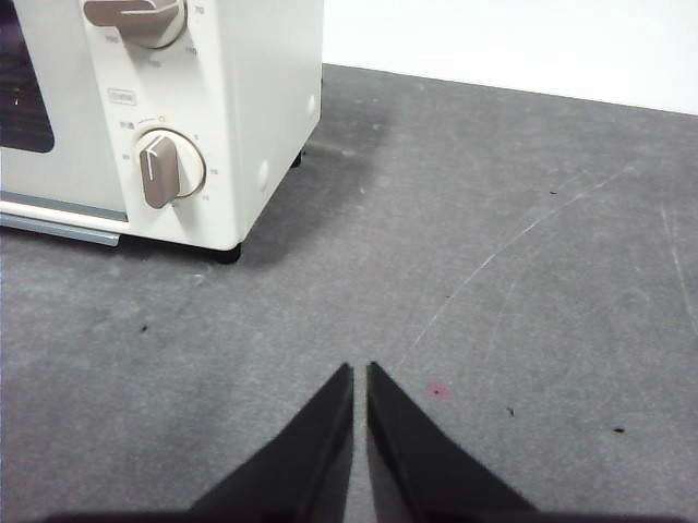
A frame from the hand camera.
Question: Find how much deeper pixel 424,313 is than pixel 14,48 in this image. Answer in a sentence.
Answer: Pixel 424,313 is more remote from the camera than pixel 14,48 by 6.5 cm.

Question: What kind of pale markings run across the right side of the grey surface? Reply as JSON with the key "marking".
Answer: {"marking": "thin light scratches"}

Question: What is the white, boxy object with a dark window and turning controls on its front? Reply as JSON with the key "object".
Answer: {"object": "toaster oven"}

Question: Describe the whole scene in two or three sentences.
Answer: A white appliance with brown knobs stands at the upper left on a dark grey, worn surface. The rest of the surface is mostly bare, with a bright white area beyond its far edge. Two dark gripper fingers reach in from the bottom of the view.

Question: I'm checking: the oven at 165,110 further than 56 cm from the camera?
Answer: nope

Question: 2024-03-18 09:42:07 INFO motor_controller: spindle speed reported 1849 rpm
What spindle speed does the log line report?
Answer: The log line reports a spindle speed of 1849 rpm.

